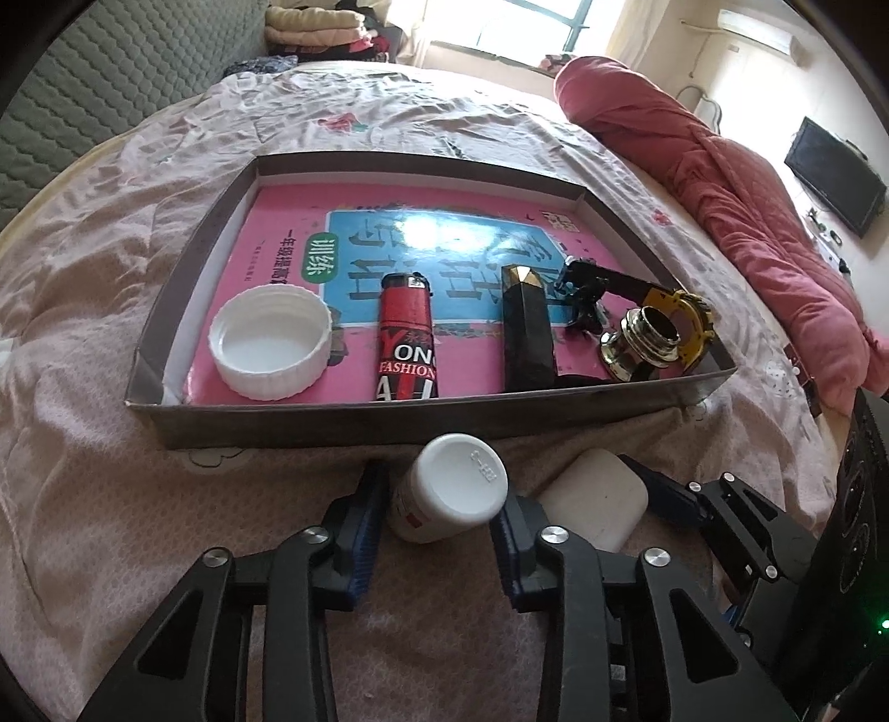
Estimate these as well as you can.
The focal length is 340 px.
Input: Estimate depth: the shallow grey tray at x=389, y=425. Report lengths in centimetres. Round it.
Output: Approximately 11 cm.
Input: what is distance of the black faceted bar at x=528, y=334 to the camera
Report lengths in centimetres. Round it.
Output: I'd say 14 cm.
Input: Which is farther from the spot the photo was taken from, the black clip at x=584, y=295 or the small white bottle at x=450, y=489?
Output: The black clip is further.
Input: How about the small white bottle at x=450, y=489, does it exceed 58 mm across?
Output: no
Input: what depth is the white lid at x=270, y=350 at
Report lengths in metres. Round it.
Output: About 0.12 m.
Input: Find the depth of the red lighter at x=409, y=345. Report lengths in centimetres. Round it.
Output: Around 14 cm.
